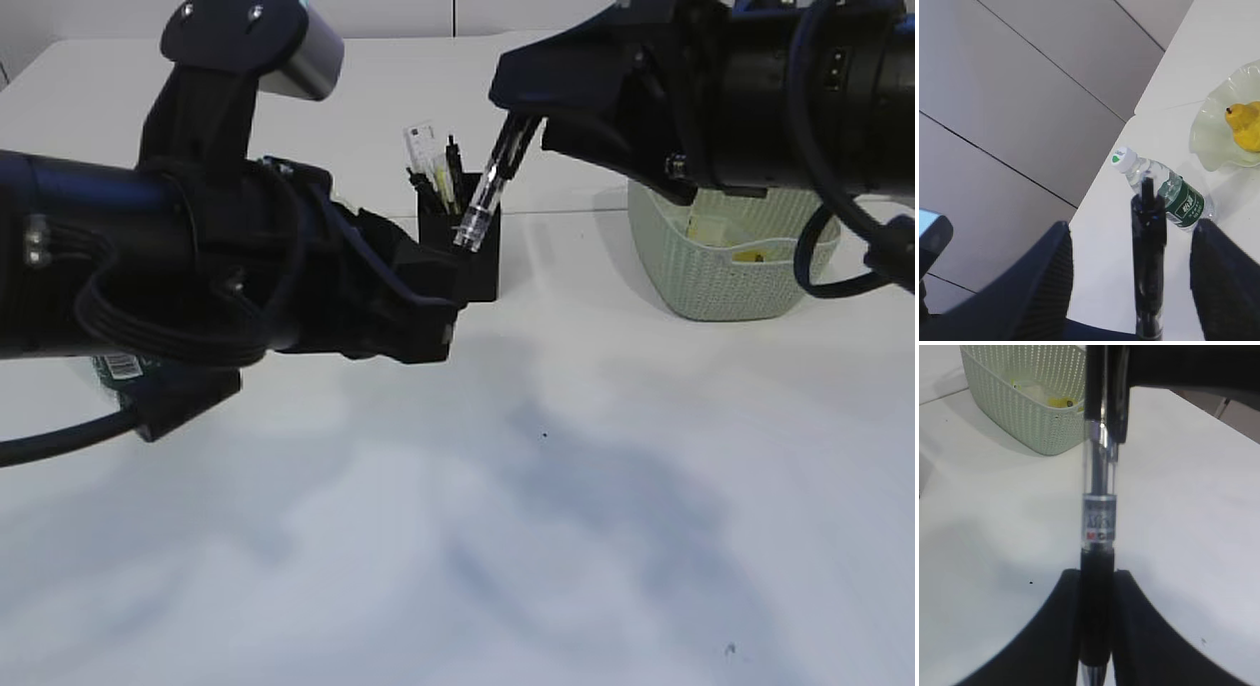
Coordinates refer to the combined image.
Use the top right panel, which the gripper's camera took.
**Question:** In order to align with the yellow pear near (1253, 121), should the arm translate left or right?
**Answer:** The yellow pear near (1253, 121)? right.

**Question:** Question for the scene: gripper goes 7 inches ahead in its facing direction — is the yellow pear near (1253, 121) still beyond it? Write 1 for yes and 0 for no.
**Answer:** 1

